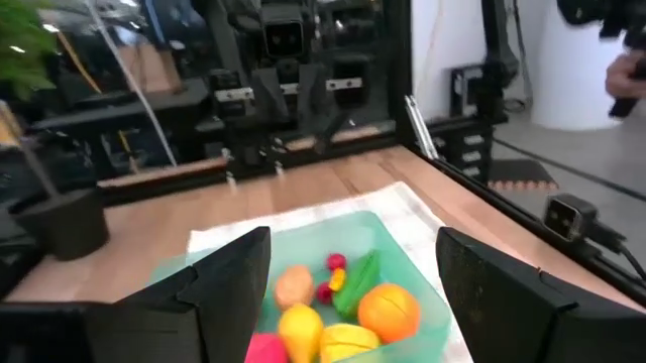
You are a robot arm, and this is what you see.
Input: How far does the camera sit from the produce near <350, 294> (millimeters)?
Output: About 331 mm.
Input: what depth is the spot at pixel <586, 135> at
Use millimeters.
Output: About 2859 mm.
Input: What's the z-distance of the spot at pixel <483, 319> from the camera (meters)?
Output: About 0.079 m.
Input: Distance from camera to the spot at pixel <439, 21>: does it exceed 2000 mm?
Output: Yes.
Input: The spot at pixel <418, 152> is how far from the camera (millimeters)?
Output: About 730 mm.
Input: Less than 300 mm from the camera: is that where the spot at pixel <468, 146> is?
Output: No.
